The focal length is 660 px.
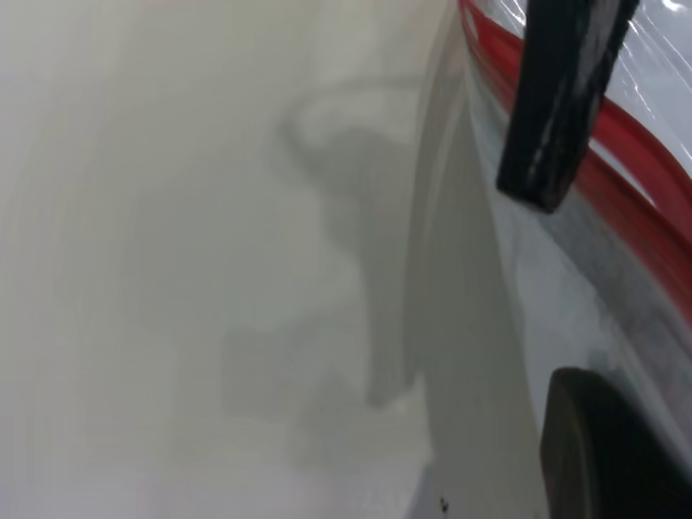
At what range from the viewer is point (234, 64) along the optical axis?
245 millimetres

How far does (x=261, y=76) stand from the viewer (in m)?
0.243

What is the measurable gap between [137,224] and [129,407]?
60mm

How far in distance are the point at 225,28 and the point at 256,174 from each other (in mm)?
66

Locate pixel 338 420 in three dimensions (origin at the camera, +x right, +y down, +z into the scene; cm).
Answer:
(-0.4, 4.5, 19.4)

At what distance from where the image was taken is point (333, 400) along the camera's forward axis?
0.645 ft

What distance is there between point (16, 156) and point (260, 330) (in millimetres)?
105

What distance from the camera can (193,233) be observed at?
21.5 centimetres

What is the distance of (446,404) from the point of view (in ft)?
0.648

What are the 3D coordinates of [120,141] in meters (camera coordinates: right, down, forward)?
(-0.080, -0.043, 0.229)

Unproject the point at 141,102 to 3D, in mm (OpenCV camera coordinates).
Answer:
(-75, -59, 236)

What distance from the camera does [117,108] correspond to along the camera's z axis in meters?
0.235

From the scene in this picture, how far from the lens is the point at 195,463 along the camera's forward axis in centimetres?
18.6

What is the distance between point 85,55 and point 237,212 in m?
0.087

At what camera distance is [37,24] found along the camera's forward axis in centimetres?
25.0

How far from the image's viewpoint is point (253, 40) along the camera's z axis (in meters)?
0.249
